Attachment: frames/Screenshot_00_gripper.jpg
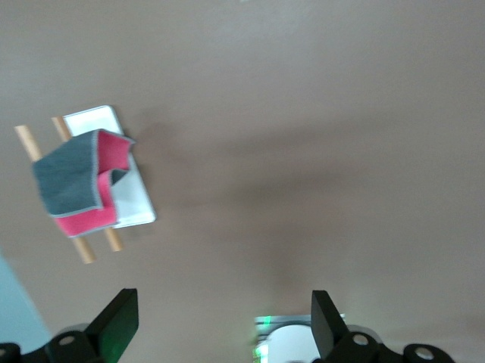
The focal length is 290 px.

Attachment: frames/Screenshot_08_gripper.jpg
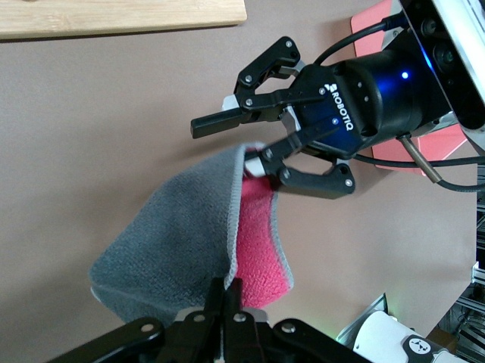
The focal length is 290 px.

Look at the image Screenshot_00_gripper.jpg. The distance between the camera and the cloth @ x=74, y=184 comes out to 453 millimeters.
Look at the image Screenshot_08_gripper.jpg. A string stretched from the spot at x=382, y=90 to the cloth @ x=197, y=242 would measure 172 millimeters.
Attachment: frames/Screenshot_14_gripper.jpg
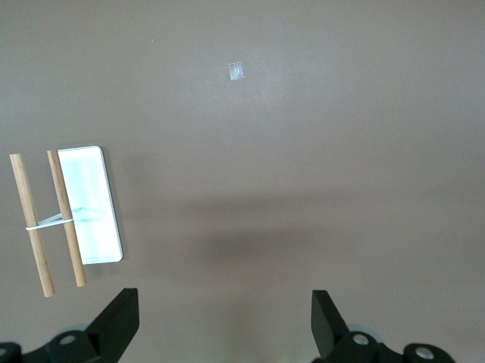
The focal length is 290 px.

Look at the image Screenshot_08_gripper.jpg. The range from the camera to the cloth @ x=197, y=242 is 175 millimeters.
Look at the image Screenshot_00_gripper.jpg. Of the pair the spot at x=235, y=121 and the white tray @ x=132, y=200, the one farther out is the white tray @ x=132, y=200.
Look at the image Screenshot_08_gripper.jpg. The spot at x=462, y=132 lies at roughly 675 millimeters from the camera.
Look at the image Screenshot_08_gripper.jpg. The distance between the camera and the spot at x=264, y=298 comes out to 176 millimeters.
